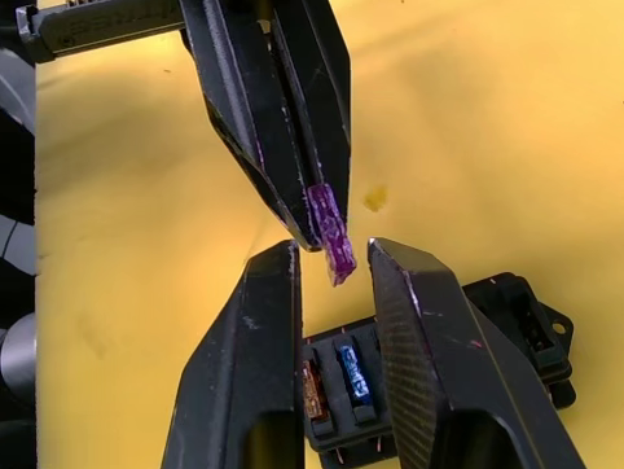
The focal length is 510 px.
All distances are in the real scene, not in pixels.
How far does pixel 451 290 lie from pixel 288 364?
0.090 ft

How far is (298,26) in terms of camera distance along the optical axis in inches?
4.59

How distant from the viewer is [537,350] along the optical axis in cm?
17.1

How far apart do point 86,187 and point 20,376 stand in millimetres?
138

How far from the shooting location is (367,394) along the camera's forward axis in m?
0.17

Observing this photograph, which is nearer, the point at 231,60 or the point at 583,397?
the point at 231,60

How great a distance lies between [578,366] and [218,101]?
16.0 cm

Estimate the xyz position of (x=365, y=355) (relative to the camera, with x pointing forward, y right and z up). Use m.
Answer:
(0.182, 0.019, -0.043)

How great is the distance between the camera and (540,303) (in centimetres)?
19.1

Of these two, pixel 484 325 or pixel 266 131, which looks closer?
pixel 484 325

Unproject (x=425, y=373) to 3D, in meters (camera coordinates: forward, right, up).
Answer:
(0.067, 0.015, -0.018)

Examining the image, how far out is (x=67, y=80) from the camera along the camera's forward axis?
1.085ft

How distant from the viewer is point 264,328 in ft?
0.23

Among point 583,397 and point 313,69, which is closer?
point 313,69

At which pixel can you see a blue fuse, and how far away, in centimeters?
(354, 375), 17.3 centimeters

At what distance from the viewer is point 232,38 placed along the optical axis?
0.11 metres

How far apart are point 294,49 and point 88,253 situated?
0.645 ft

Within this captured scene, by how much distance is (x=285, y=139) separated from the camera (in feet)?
0.35
